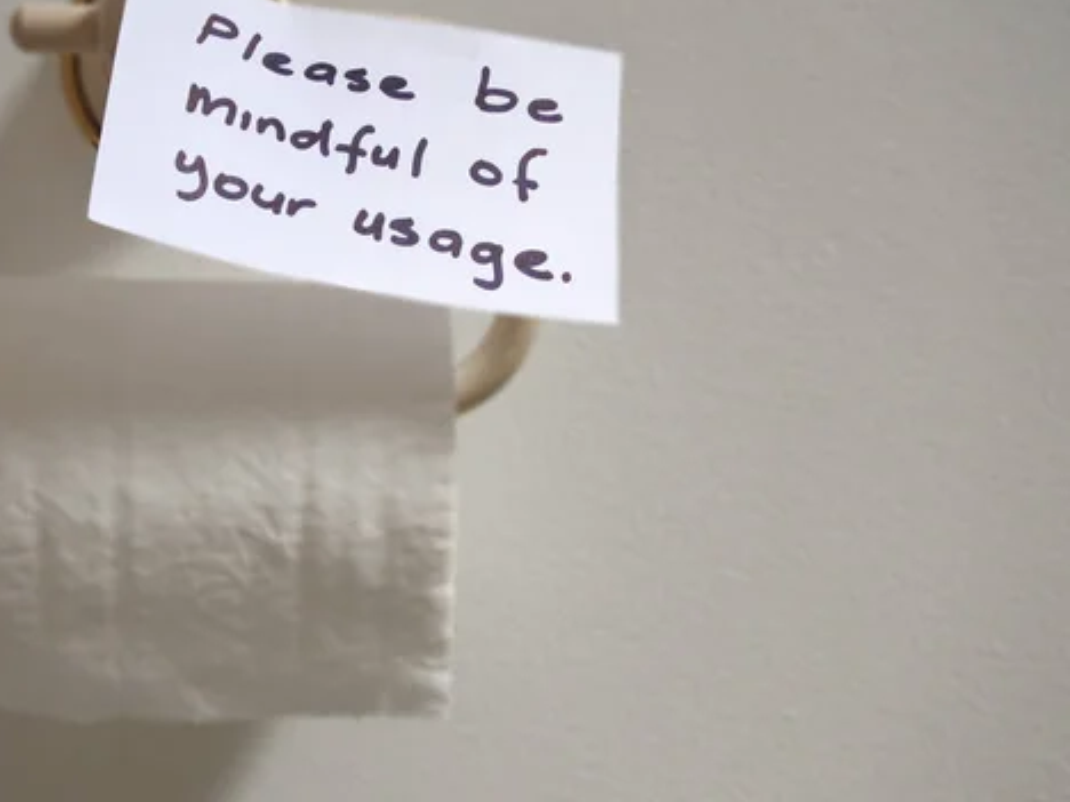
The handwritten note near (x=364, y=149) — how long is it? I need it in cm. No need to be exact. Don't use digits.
nine centimetres
